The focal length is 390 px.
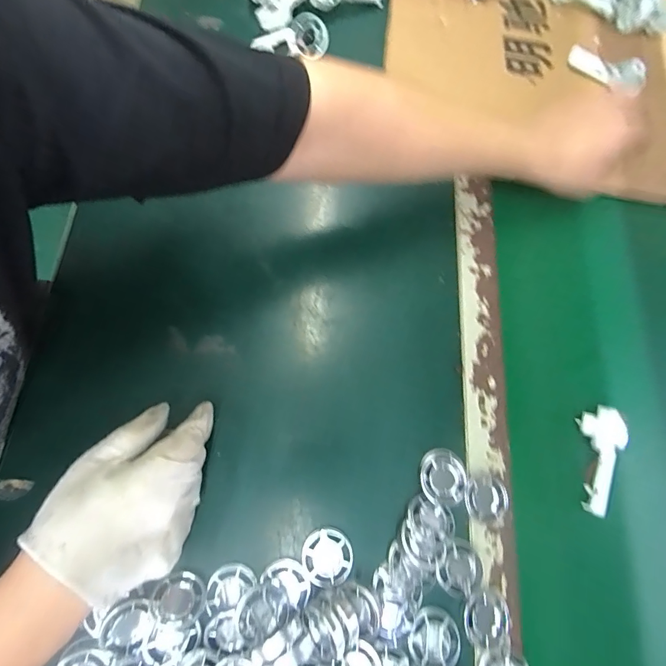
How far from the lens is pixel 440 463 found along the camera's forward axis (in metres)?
0.329

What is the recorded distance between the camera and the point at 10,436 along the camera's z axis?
32.7 centimetres

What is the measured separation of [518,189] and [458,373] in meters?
0.226

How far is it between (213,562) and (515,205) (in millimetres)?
462

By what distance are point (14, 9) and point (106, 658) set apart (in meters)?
0.381

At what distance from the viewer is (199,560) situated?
0.998 feet

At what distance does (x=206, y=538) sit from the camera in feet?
1.035

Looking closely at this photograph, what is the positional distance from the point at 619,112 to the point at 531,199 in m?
0.109

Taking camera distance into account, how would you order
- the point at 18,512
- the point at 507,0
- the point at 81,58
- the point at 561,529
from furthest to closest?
the point at 507,0
the point at 561,529
the point at 18,512
the point at 81,58

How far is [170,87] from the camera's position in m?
0.212

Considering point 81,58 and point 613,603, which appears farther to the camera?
point 613,603

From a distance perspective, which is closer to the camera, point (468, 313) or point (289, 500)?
point (289, 500)

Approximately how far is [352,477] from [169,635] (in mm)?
180

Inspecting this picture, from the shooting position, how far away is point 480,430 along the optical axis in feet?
1.170

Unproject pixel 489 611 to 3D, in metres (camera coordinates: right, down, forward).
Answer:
(0.124, 0.221, 0.306)

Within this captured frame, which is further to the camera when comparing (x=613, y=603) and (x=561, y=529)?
(x=561, y=529)

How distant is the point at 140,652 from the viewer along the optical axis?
0.908ft

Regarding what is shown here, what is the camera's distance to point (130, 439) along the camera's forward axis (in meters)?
0.278

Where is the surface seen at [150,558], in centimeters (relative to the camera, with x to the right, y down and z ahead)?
(-12.1, 15.0, 25.7)

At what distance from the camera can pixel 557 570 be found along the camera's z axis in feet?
1.151

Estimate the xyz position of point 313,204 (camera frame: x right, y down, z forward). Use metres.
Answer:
(-0.021, -0.136, 0.409)

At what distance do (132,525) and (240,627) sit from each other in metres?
0.112

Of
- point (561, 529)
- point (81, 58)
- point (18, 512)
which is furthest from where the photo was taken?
point (561, 529)
